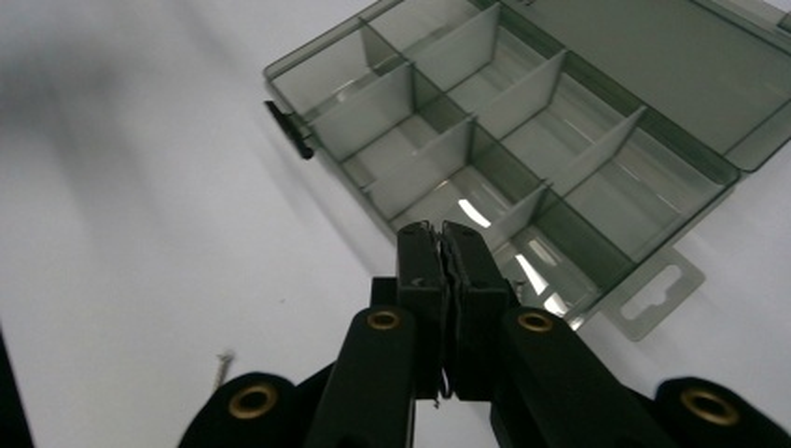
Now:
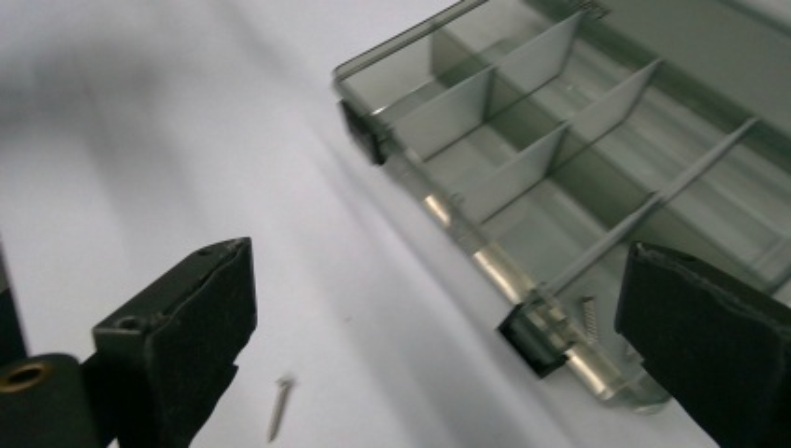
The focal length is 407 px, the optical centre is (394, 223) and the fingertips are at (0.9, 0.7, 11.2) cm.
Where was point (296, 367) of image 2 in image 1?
[235, 344]
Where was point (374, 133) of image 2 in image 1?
[296, 131]
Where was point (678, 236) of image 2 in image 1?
[567, 219]
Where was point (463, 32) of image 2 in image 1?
[387, 28]
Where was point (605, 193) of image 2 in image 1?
[512, 179]
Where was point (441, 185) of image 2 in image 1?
[358, 177]
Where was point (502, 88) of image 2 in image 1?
[422, 82]
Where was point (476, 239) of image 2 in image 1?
[388, 227]
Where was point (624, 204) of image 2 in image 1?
[525, 190]
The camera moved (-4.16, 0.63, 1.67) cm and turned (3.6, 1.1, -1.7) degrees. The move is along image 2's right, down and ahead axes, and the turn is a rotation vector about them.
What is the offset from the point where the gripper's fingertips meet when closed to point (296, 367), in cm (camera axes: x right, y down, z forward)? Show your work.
Match in image 1: (235, 344)
Lens distortion: small
With the camera's turn undone = (235, 344) rotated by (-3.6, -1.1, 1.7) degrees = (218, 368)
Disparity in x = 218 − 296 = -78 px
Pixels from centre = 218 − 394 = -176 px
Depth = (focal length × move right − pixels from centre × move ahead) / disparity = (407 × (-4.16) − (-176) × 1.67) / (-78) = (-1693.12 − (-293.92)) / (-78) = -1399.2 / (-78) = 17.9 cm
Right of the camera = (x − centre x) × depth / focal length = (296 − 394) × 17.9 / 407 = -4.3 cm
Down from the camera = (y − centre y) × depth / focal length = (367 − 223) × 17.9 / 407 = 6.3 cm
From the fingertips = (right, down, depth) − fingertips = (-4.3, 6.3, 17.9) − (0.9, 0.7, 11.2) = (-5.2, 5.6, 6.7) cm
Would closing now pinch that exact spot? no
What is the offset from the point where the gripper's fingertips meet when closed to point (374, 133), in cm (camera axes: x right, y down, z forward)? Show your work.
Match in image 1: (296, 131)
Lens distortion: small
With the camera's turn undone = (296, 131) rotated by (-3.6, -1.1, 1.7) degrees = (291, 154)
Disparity in x = 291 − 374 = -83 px
Pixels from centre = 291 − 394 = -103 px
Depth = (focal length × move right − pixels from centre × move ahead) / disparity = (407 × (-4.16) − (-103) × 1.67) / (-83) = (-1693.12 − (-172.01)) / (-83) = -1521.11 / (-83) = 18.3 cm
Right of the camera = (x − centre x) × depth / focal length = (374 − 394) × 18.3 / 407 = -0.9 cm
Down from the camera = (y − centre y) × depth / focal length = (133 − 223) × 18.3 / 407 = -4.0 cm
From the fingertips = (right, down, depth) − fingertips = (-0.9, -4.0, 18.3) − (0.9, 0.7, 11.2) = (-1.8, -4.7, 7.1) cm
Would closing now pinch that exact spot? no
